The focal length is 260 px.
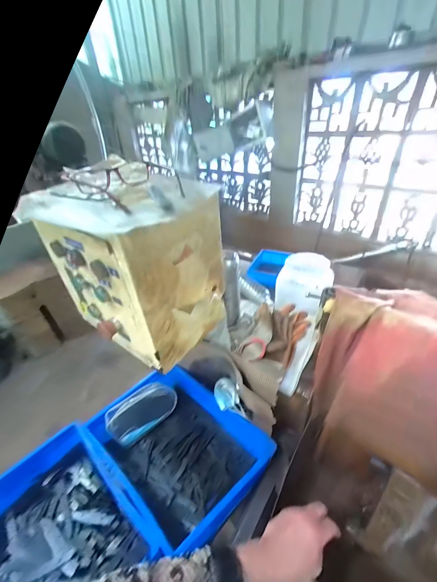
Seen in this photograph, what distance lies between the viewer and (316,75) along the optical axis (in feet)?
6.97

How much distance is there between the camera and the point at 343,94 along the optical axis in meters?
2.05

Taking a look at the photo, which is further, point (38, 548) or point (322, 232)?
point (322, 232)

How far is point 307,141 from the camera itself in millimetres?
2280

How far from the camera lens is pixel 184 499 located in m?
0.64

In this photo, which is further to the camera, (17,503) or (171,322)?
(17,503)

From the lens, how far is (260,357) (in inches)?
24.45

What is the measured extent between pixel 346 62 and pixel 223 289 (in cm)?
240.6

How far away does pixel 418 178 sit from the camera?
1960 mm

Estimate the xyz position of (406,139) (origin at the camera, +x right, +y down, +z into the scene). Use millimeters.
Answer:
(1370, -1101, 1903)

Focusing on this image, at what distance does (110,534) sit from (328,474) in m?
0.52

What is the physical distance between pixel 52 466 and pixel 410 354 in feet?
2.87

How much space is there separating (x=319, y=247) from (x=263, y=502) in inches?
95.49

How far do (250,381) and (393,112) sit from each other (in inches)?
89.88

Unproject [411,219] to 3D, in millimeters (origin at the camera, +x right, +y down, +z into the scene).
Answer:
(1547, -576, 2092)

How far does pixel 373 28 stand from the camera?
1.77 meters

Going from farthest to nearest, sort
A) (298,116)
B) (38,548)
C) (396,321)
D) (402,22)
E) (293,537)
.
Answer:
(298,116) → (402,22) → (38,548) → (396,321) → (293,537)

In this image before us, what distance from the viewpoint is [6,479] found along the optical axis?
0.62 m

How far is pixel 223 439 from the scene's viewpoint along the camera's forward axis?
75.1 centimetres

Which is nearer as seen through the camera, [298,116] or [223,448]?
[223,448]

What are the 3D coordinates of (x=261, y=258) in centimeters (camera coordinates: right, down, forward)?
(18.6, -14.1, 112.0)

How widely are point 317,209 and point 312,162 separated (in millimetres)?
431

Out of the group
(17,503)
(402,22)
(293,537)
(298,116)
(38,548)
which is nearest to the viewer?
(293,537)
